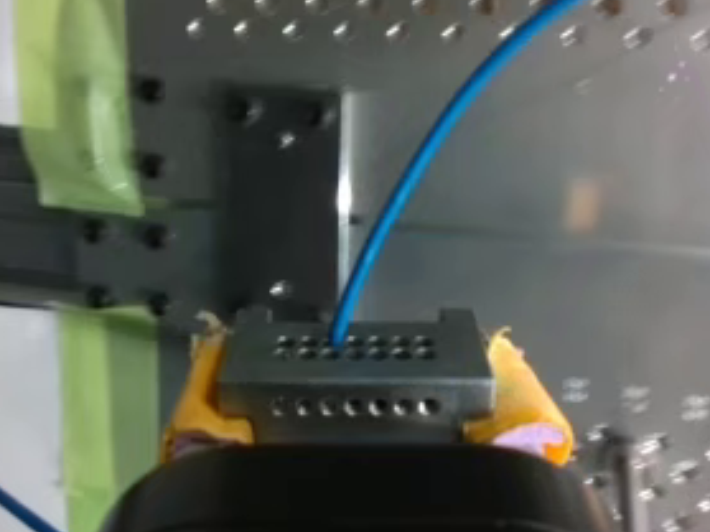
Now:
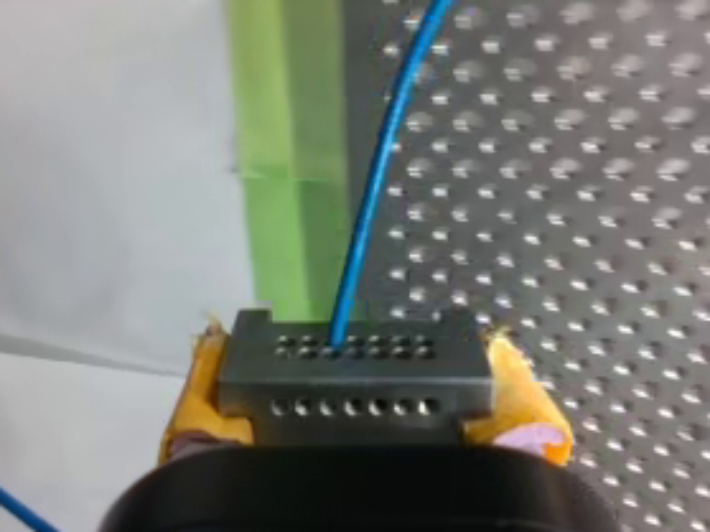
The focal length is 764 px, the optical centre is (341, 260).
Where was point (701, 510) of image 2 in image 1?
out of view
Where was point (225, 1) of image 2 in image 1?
[58, 341]
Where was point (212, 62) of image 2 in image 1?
[48, 388]
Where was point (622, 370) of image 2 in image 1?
out of view
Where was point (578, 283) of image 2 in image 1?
out of view
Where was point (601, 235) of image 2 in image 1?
out of view
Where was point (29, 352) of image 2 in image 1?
out of view
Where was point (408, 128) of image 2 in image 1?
hidden
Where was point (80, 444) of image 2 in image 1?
out of view
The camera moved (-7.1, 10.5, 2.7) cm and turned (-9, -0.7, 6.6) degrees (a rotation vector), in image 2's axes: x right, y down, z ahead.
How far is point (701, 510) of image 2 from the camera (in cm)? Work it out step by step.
Same point in image 1: out of view, so can't triangulate
Depth ~ 35.4 cm
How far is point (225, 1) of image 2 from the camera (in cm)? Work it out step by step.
Same point in image 1: (58, 341)
Lens distortion: small
With the camera's turn undone = (58, 341) rotated by (9, 0.7, -6.6) degrees = (75, 252)
Shift in y = 252 - 1 = 251 px
Pixels from centre = 252 - 260 = -8 px
Depth = (focal length * move down - pixels from centre * move ahead) / shift = (764 * 10.5 - (-8) * 2.7) / 251 = (8022 - (-21.6)) / 251 = 8043.6 / 251 = 32.0 cm
